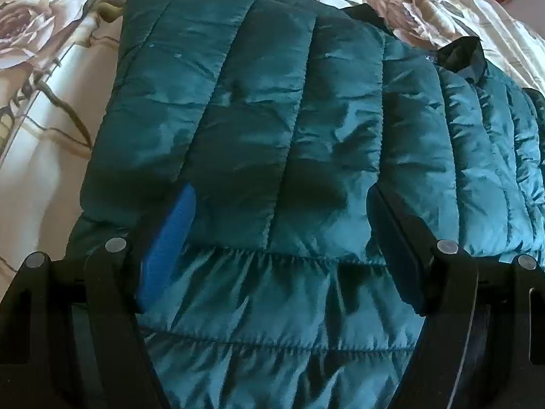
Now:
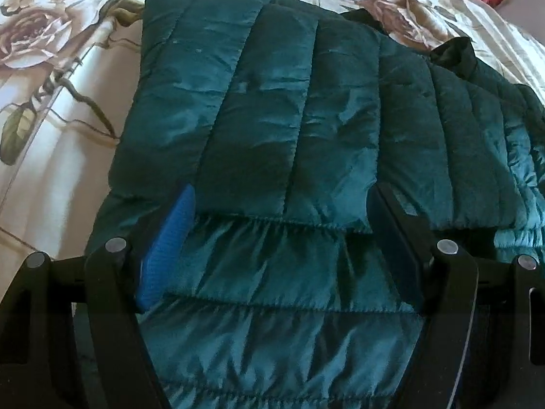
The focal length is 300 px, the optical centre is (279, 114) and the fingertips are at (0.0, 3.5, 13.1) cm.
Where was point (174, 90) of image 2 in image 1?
[147, 103]
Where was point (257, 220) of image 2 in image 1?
[239, 250]
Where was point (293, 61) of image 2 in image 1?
[284, 68]
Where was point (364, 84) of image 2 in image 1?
[365, 94]
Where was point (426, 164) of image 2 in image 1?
[431, 189]
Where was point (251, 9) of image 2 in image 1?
[240, 5]
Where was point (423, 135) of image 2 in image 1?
[429, 154]
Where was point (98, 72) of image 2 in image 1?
[78, 74]
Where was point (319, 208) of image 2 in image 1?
[307, 242]
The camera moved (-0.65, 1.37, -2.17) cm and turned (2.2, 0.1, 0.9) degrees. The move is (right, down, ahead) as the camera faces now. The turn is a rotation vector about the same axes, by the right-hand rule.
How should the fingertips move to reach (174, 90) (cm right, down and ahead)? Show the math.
Match in image 1: (147, 103)
Lens distortion: too large to triangulate
Depth by eye: about 16.3 cm
Right of the camera: about -6.0 cm
Down from the camera: about -1.4 cm
Offset = (right, down, depth) - fingertips = (-6.0, -1.4, 16.3) - (0.0, 3.5, 13.1) = (-6.0, -4.9, 3.2) cm
If I closed now, would that point be between the fingertips? no
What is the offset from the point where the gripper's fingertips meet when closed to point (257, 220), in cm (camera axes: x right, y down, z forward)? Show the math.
Match in image 1: (239, 250)
Lens distortion: too large to triangulate
Depth by eye: about 14.3 cm
Right of the camera: about -1.1 cm
Down from the camera: about 5.3 cm
Offset = (right, down, depth) - fingertips = (-1.1, 5.3, 14.3) - (0.0, 3.5, 13.1) = (-1.1, 1.8, 1.2) cm
If I closed now, would that point be between the fingertips? no
